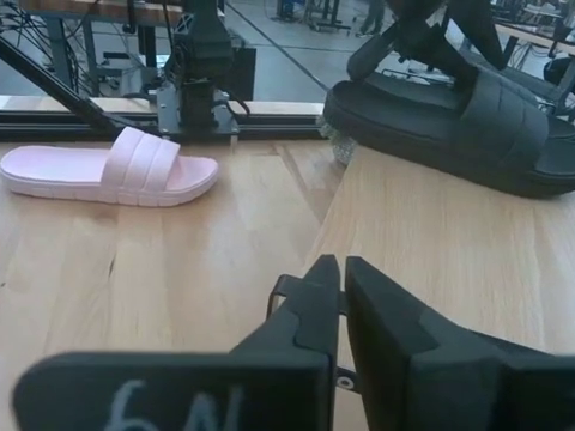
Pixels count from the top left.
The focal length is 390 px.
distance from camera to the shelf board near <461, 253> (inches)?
about 9.4 in

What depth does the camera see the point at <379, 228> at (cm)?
about 25.0 cm

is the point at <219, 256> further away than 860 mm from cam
no

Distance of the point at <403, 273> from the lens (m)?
about 0.216 m

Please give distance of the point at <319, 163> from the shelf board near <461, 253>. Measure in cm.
about 42.1 cm

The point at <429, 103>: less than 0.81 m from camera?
yes

